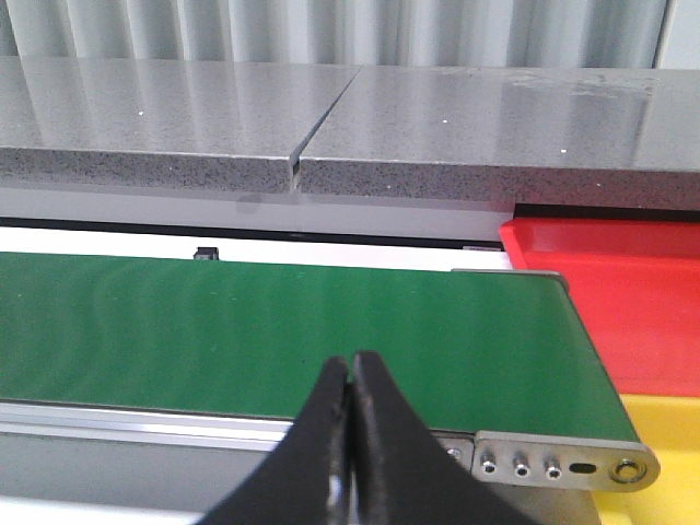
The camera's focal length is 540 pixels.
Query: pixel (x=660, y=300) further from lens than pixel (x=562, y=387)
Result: Yes
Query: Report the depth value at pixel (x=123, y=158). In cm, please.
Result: 54.9 centimetres
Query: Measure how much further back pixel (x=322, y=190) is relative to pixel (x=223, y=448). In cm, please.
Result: 27.4 centimetres
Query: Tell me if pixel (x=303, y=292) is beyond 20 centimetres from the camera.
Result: Yes
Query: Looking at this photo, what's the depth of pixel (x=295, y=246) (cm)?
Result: 57.0 centimetres
